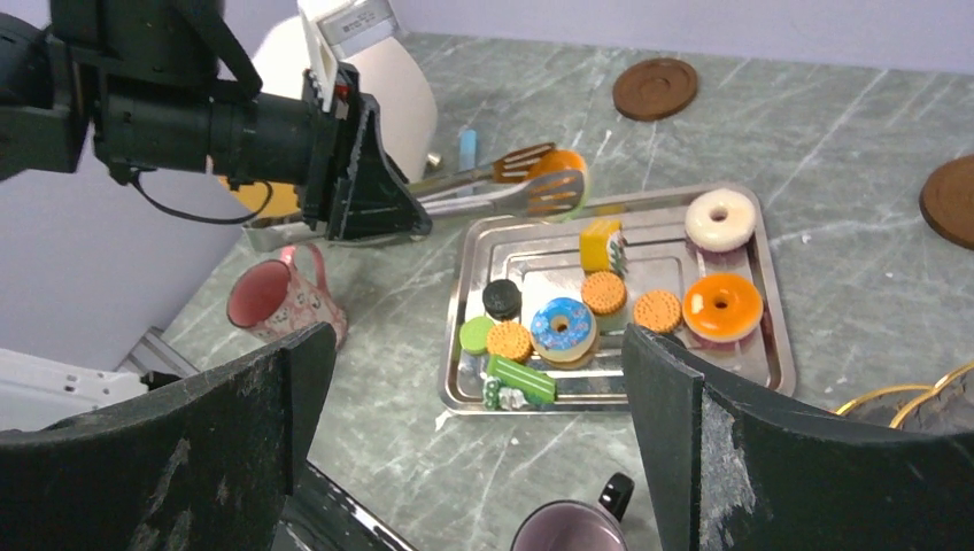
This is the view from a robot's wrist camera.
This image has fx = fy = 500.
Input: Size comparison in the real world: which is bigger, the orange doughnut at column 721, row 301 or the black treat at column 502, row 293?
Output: the orange doughnut
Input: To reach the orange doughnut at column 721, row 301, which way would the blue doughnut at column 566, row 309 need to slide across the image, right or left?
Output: right
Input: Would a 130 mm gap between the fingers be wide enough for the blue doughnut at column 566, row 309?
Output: yes
